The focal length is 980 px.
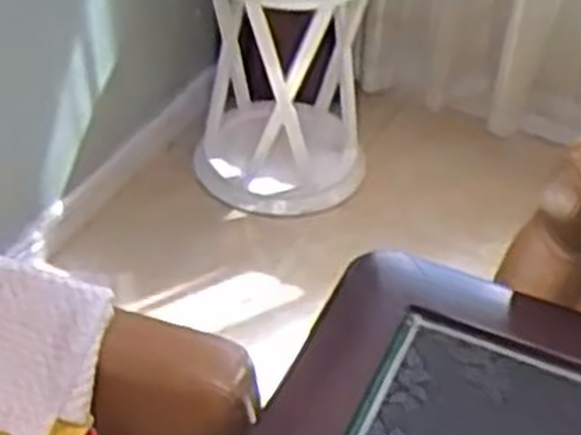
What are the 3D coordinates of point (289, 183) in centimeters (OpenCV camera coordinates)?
(-0.3, -7.1, 209.6)

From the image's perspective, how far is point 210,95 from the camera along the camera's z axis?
6.768ft

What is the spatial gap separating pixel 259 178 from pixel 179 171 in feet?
0.560

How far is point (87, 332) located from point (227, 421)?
176 millimetres

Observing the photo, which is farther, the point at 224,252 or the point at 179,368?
the point at 224,252

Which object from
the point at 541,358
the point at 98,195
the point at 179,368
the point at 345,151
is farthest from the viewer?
the point at 345,151

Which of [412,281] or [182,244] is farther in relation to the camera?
[182,244]

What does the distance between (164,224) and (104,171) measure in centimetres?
16.7

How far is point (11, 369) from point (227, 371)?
225mm

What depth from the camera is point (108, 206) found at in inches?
78.44

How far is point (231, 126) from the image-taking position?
84.11 inches

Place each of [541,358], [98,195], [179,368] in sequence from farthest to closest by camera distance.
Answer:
[98,195] → [179,368] → [541,358]

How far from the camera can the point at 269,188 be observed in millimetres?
2114

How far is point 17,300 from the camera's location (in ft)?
3.354

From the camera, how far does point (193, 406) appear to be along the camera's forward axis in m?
1.039

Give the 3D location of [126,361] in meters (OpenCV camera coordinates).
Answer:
(-0.174, 0.153, 1.034)

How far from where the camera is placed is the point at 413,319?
962 mm

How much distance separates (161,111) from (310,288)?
18.95 inches

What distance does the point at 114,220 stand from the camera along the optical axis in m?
2.021

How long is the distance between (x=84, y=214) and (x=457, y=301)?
1149 mm

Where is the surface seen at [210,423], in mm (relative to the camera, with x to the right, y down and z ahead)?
(-86, 221, 1044)

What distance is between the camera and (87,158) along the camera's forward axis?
2002 mm

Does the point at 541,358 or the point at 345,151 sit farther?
the point at 345,151
